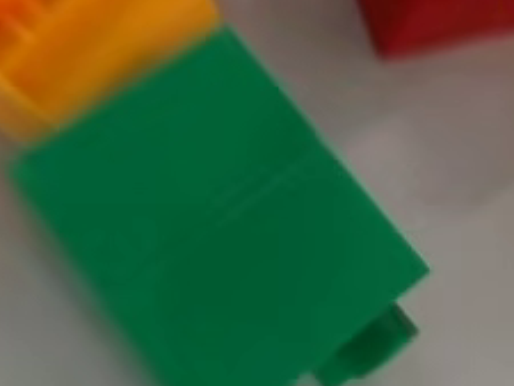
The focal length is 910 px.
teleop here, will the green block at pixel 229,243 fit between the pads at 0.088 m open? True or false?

True.

